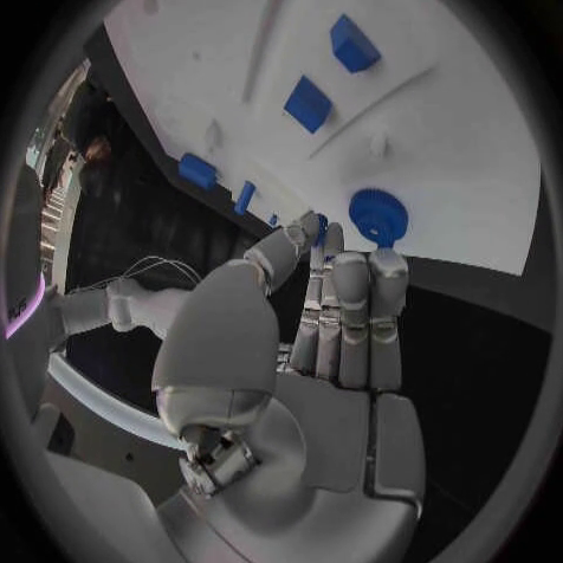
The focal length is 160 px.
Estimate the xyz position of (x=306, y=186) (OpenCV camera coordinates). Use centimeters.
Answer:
(2.7, -8.2, 16.0)

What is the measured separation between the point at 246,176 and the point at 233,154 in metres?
0.031

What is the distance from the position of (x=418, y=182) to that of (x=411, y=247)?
0.088 metres

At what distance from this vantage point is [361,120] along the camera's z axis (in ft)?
0.224

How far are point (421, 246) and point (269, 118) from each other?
178 millimetres

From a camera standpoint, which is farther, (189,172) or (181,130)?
(189,172)

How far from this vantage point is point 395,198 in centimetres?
10.5

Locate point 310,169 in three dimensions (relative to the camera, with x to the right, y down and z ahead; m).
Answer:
(0.027, -0.083, 0.134)

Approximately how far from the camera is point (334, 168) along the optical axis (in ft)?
0.388

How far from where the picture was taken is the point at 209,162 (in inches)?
8.25

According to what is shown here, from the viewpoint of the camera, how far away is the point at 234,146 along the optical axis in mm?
148

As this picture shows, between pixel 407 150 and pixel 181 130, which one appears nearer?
pixel 407 150

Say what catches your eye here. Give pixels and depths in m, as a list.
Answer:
- blue gear [380,217]: 0.114 m

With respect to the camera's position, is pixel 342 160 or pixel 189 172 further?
pixel 189 172

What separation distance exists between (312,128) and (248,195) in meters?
0.137

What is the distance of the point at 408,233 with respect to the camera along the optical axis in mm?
131

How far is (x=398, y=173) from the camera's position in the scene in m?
0.085

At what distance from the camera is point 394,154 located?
0.075m
